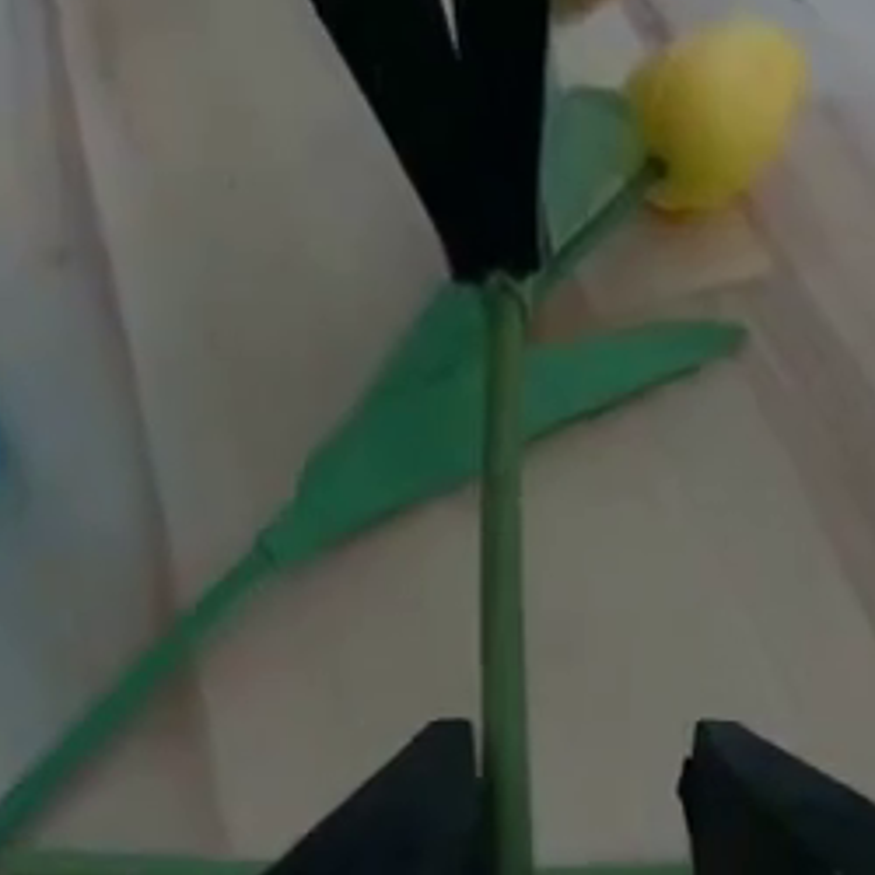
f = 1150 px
[request] If this photo were printed on thin paper and viewed from the back against a light, which side would the yellow tulip at 712,92 be on, left or right?
A: right
B: left
[reply] B: left
[request] Drag the yellow tulip at 712,92 horizontally toward the nearest side edge of the frame. Which of its sides is at the back, left or right?
A: right
B: left
[reply] B: left
